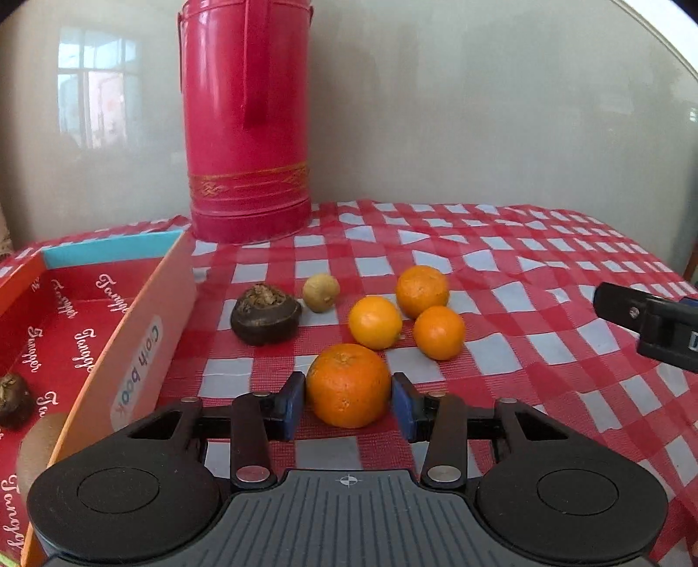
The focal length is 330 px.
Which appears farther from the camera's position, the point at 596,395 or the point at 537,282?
the point at 537,282

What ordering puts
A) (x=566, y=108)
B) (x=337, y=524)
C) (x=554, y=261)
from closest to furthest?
1. (x=337, y=524)
2. (x=554, y=261)
3. (x=566, y=108)

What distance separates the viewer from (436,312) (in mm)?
191

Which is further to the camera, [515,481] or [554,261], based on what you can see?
[554,261]

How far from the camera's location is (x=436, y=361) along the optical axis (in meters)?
0.19

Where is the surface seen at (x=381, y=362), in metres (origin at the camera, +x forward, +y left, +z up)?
(0.140, -0.014, -0.027)

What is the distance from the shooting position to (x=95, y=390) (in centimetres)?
9.6

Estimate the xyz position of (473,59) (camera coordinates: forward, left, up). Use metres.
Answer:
(0.371, -0.192, 0.372)

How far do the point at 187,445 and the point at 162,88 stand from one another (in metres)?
0.49

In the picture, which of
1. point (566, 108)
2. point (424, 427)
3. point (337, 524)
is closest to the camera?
point (337, 524)

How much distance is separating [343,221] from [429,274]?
0.19 m

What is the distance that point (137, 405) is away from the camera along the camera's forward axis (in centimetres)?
13.0

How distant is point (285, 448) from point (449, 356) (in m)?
0.11

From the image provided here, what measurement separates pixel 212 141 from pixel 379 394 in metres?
0.29

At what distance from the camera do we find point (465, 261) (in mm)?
305

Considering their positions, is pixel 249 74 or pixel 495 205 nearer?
pixel 249 74

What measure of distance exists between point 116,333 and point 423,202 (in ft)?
1.53

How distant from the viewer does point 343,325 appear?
0.732ft

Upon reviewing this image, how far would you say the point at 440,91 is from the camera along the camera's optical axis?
40.0cm

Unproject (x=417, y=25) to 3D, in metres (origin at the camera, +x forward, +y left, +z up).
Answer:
(0.338, -0.100, 0.401)

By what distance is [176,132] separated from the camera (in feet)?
1.25

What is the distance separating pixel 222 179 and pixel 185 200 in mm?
186

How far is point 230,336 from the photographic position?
209 mm
